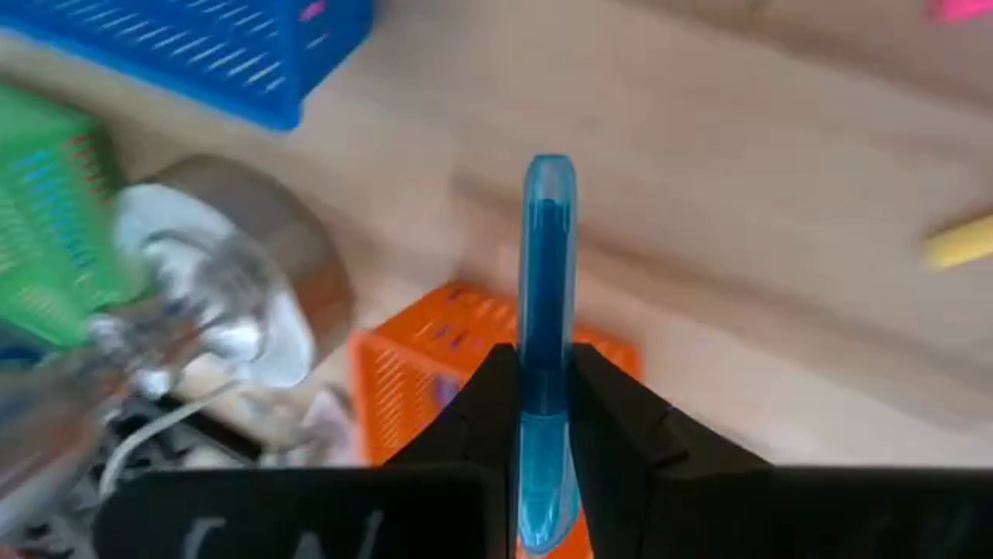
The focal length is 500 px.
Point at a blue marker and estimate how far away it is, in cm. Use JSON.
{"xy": [550, 489], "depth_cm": 10.1}
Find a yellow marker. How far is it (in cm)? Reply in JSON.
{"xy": [959, 246], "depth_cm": 13.3}
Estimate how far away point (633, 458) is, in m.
0.066
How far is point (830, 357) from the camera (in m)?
0.170
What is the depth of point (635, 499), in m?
0.066
